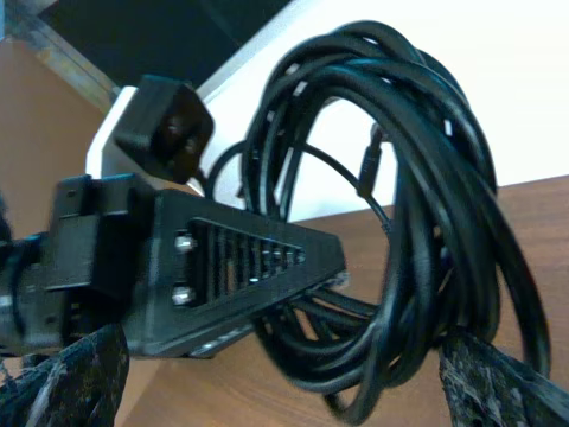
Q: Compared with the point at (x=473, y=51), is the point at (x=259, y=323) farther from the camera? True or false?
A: False
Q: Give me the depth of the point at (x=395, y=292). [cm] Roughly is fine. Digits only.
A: 10
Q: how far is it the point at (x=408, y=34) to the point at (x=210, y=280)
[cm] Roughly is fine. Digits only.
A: 44
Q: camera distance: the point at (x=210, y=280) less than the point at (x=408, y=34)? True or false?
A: True
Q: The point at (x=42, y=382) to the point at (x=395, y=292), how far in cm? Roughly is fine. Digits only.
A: 8
